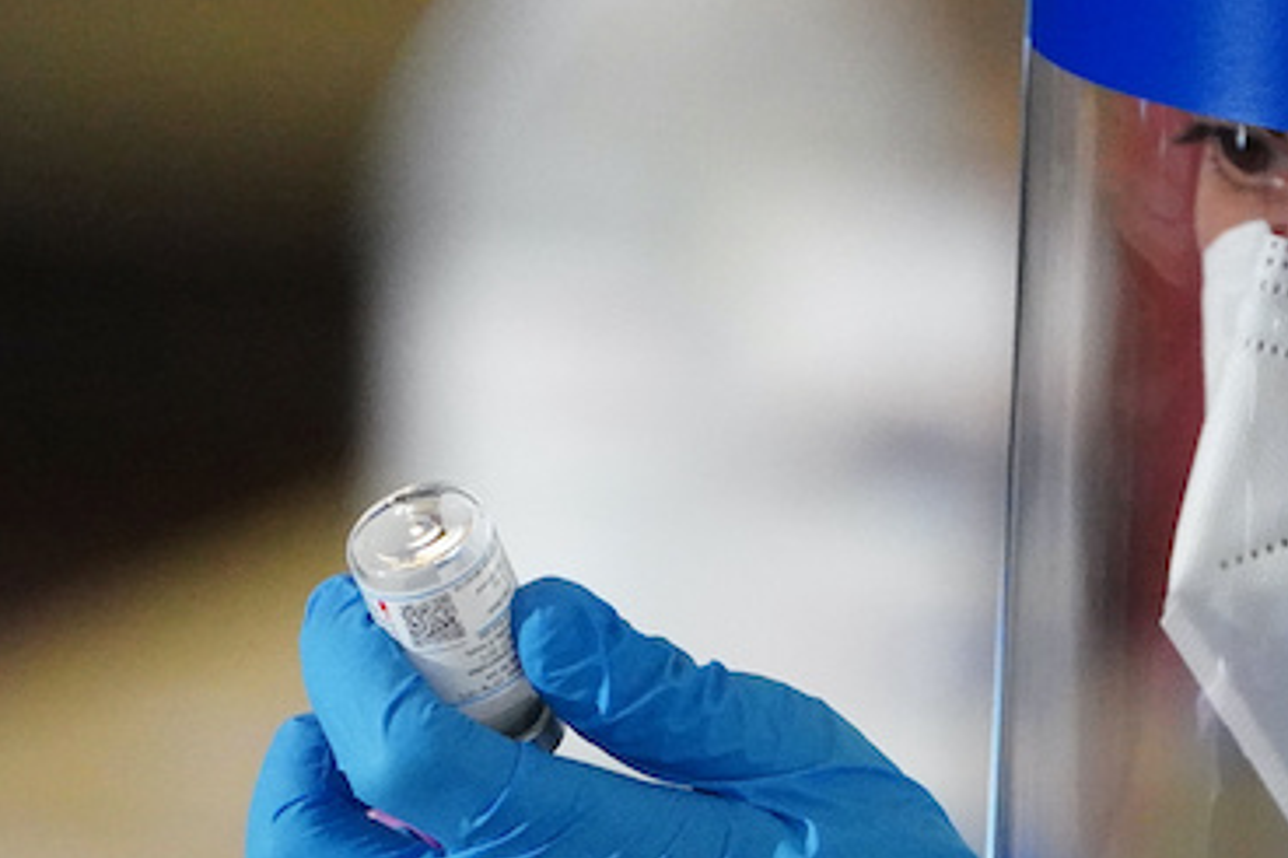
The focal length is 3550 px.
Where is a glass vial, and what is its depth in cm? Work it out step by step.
Location: (449, 604)
Endpoints: (390, 495), (547, 747)
Size in the image = √((547 − 390)² + (747 − 495)²) = 297 px
Actual size ≈ 4.4 cm
Depth = focal length × actual size ÷ size in the image = 3550 × 4.4 ÷ 297 = 52.6 cm
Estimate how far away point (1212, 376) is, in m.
0.590
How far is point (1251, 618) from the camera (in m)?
0.587
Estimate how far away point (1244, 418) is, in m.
0.583
